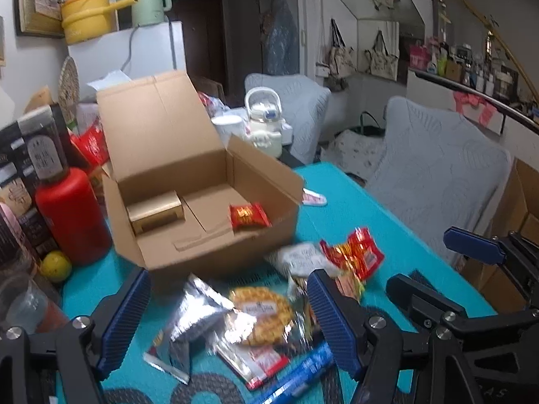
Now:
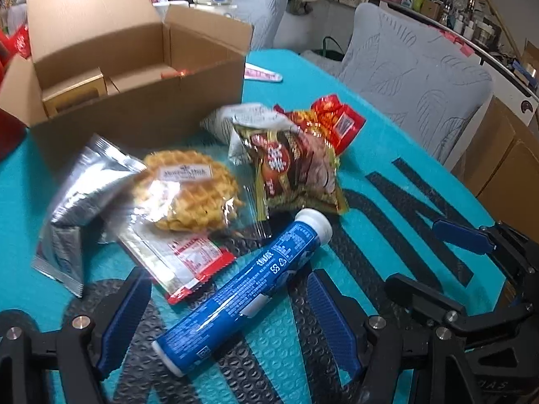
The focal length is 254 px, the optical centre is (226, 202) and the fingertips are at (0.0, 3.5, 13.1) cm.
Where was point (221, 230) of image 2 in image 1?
[281, 343]
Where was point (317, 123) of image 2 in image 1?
[351, 256]
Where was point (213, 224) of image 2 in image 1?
[277, 341]
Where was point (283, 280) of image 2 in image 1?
[318, 375]
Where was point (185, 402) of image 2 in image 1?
out of view
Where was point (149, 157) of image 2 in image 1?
[234, 294]
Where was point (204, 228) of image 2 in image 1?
[271, 343]
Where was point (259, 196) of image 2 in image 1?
[306, 323]
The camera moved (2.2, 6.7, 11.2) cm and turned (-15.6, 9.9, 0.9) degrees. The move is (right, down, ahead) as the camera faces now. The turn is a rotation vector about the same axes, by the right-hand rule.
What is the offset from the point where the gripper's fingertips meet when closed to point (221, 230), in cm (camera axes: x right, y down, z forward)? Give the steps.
Match in image 1: (281, 343)
Lens distortion: too large to triangulate
Depth by eye ~ 19.3 cm
Right of the camera = (x - centre x) * depth / focal length = (221 - 226) * 19.3 / 254 = -0.4 cm
Down from the camera = (y - centre y) * depth / focal length = (230 - 202) * 19.3 / 254 = 2.1 cm
From the fingertips = (right, down, depth) - fingertips = (-0.4, 2.1, 19.3) - (0.0, 3.5, 13.1) = (-0.4, -1.4, 6.2) cm
Would closing now pinch that exact spot? no
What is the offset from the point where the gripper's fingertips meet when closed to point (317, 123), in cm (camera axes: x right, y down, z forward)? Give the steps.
Match in image 1: (351, 256)
Lens distortion: too large to triangulate
Depth by eye ~ 26.2 cm
Right of the camera ~ 10.2 cm
Down from the camera ~ -8.9 cm
From the fingertips = (right, down, depth) - fingertips = (10.2, -8.9, 26.2) - (0.0, 3.5, 13.1) = (10.2, -12.4, 13.1) cm
Would closing now pinch that exact spot? no
